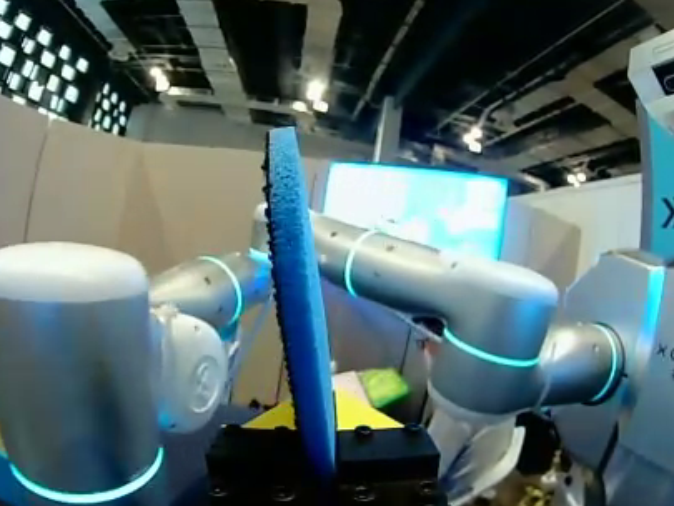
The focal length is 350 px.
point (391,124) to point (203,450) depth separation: 25.3 ft
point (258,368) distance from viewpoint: 7.7 ft
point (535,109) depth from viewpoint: 23.5 ft
